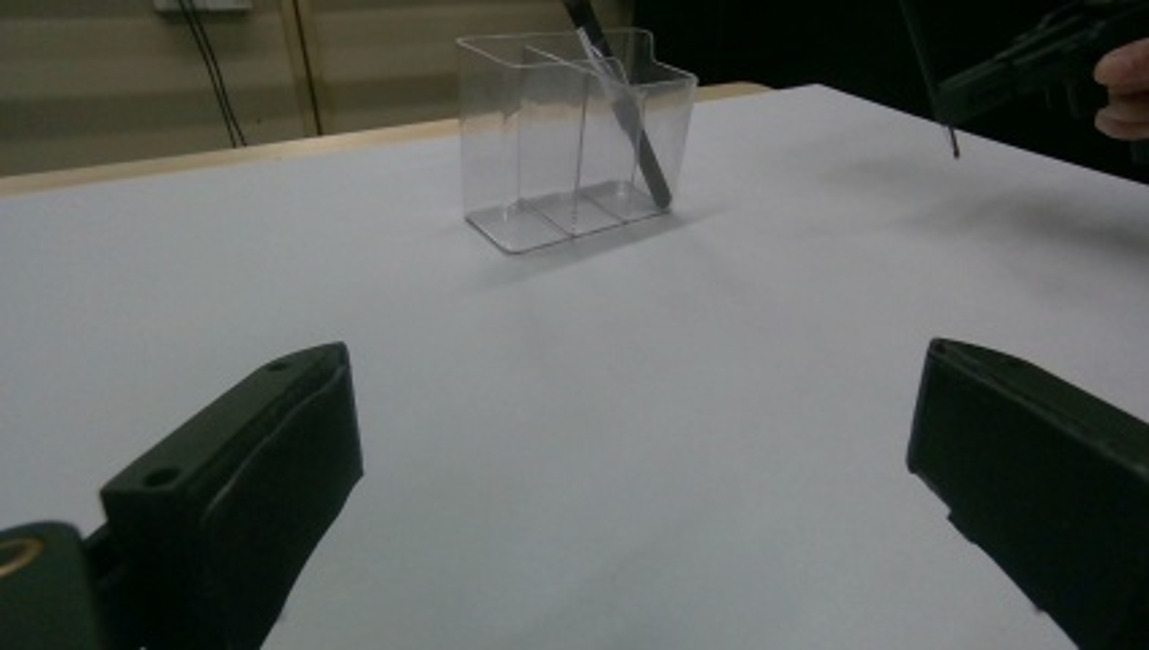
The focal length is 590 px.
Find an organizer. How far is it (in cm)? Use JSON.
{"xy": [573, 115], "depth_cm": 29.6}
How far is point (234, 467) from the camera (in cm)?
6.2
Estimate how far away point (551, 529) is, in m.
0.190
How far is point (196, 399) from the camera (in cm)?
22.3
